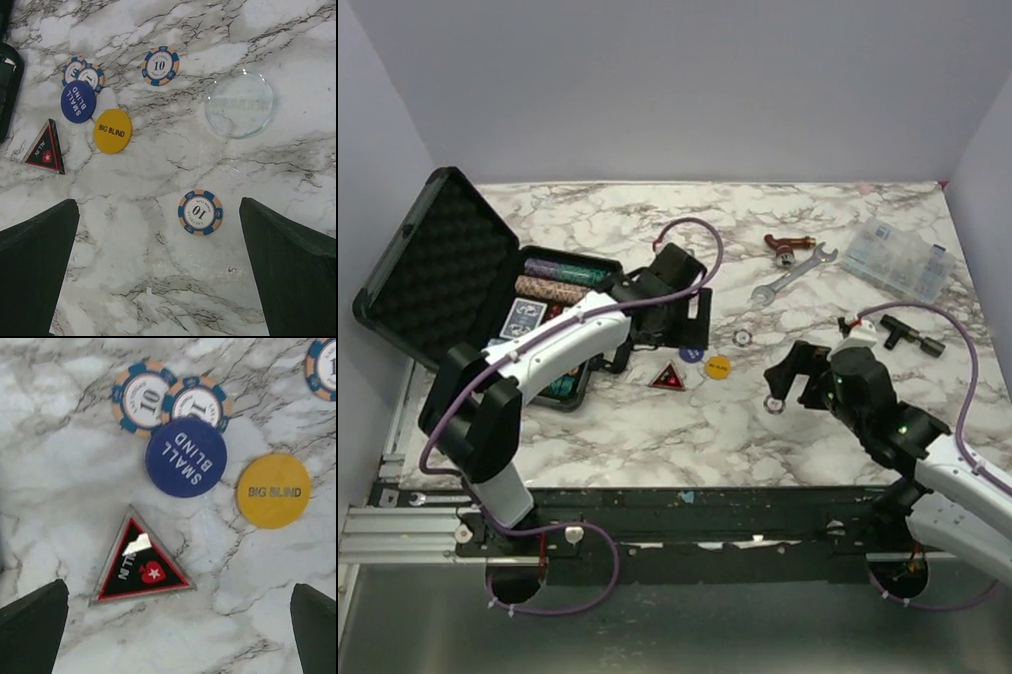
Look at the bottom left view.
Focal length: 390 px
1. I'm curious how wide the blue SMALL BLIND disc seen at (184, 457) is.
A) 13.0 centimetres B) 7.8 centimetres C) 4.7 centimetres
C
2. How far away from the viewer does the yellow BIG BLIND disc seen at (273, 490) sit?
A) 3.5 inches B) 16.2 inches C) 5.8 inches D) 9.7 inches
D
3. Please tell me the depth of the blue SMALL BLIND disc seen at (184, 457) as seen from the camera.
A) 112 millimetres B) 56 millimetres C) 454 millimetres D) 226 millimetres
D
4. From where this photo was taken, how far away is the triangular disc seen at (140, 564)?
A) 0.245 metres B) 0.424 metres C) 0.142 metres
A
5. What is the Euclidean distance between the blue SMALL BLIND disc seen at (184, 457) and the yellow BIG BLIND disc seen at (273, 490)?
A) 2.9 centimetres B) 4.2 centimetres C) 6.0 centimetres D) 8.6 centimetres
C
